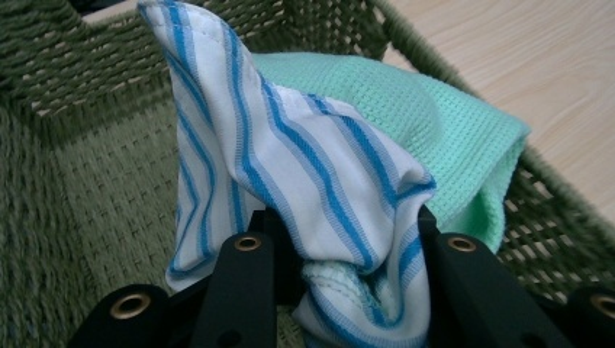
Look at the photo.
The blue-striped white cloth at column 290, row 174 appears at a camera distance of 8.2 centimetres.
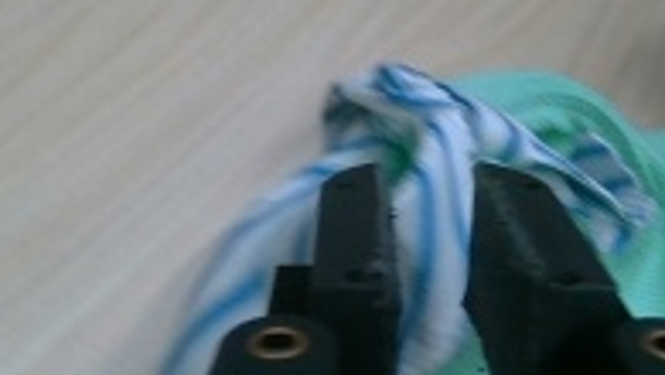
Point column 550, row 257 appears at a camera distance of 8.2 centimetres.
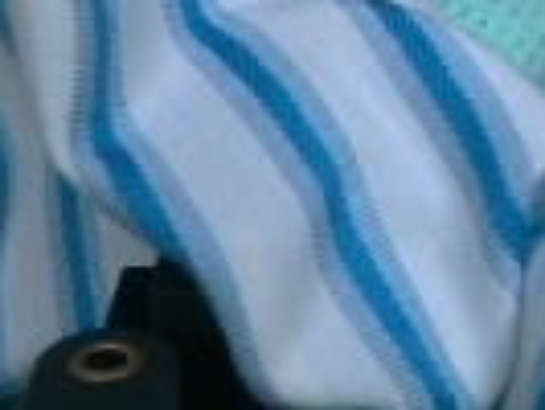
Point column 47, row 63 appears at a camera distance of 8.3 centimetres.
